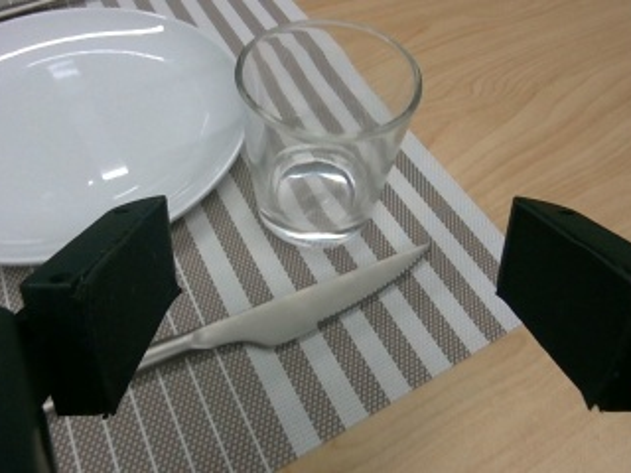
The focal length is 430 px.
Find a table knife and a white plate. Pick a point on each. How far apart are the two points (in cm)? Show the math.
Table knife: pixel (290, 318), depth: about 19.7 cm
White plate: pixel (44, 129), depth: about 25.3 cm
Offset across the image: about 18.1 cm
Depth offset = 25.3 - 19.7 = 5.6 cm
Total distance = sqrt(offset across the image^2 + depth offset^2) = sqrt(18.1^2 + 5.6^2) = 18.9 cm
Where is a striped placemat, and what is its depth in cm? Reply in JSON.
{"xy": [409, 326], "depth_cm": 20.4}
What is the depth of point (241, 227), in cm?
22.7
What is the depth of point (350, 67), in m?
0.202
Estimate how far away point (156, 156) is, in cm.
24.7
